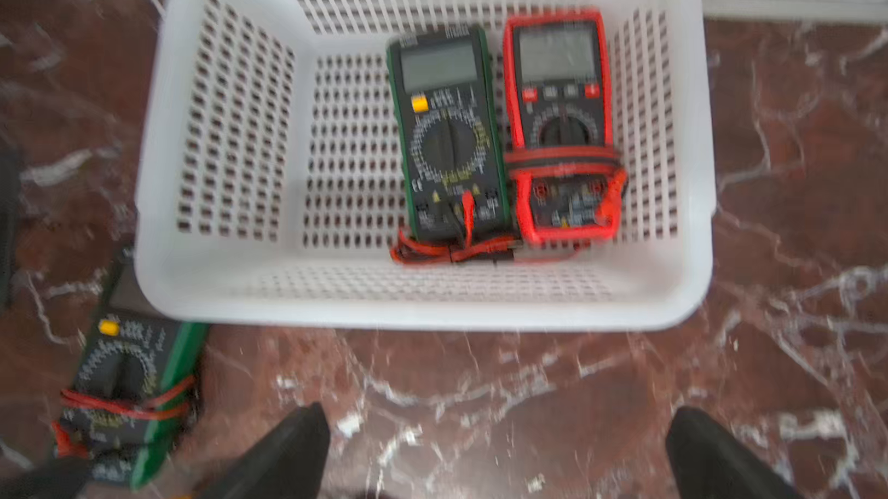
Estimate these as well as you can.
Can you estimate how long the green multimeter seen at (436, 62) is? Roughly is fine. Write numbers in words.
one hundred fifty-nine millimetres
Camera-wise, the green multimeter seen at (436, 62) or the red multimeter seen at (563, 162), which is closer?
the red multimeter
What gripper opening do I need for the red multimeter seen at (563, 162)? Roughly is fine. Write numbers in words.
seventy-four millimetres
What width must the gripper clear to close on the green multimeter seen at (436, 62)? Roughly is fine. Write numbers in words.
seventy-nine millimetres
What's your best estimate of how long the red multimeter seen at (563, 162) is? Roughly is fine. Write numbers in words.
one hundred sixty-eight millimetres
